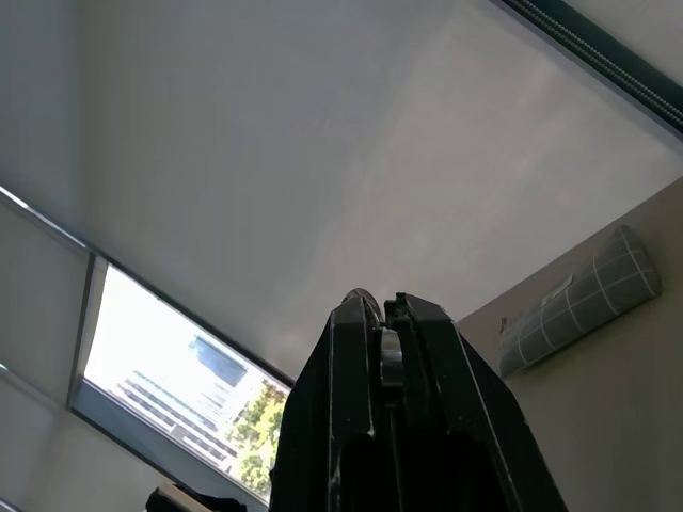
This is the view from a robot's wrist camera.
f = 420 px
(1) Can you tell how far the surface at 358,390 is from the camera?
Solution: I'd estimate 0.063 metres.
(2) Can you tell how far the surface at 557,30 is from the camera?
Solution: I'd estimate 0.630 metres.
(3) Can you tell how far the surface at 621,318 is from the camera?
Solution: I'd estimate 0.419 metres.
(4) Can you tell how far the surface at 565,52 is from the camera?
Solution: I'd estimate 0.653 metres.
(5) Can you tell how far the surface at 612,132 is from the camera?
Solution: I'd estimate 0.703 metres.
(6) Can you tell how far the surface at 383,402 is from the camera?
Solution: I'd estimate 0.066 metres.
